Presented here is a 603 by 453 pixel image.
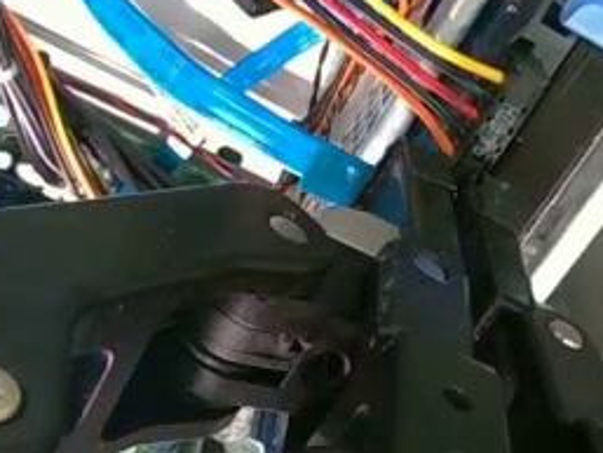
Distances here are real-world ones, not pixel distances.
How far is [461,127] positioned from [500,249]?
25 millimetres

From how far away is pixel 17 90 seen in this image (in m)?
0.253

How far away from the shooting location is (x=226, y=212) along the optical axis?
4.46 inches

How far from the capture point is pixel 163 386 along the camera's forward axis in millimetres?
115

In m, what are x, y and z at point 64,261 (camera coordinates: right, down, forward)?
(-0.023, 0.004, 0.093)

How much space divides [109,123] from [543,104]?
15.0 cm

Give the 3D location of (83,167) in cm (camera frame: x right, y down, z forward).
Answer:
(-6.1, -1.6, 26.7)

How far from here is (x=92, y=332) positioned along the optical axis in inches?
3.58

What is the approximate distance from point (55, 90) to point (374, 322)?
0.176 m

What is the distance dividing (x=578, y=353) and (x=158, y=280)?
6.1 cm

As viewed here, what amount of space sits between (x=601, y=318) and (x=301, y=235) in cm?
17.8

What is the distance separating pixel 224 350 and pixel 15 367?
4.1 cm

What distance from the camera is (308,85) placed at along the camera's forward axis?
31.5cm

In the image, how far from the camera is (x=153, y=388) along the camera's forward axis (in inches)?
4.51

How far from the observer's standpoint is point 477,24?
0.159 meters

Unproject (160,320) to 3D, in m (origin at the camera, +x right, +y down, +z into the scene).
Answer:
(-0.015, 0.010, 0.101)

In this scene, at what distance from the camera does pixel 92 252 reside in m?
0.096

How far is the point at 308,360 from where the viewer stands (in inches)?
4.71
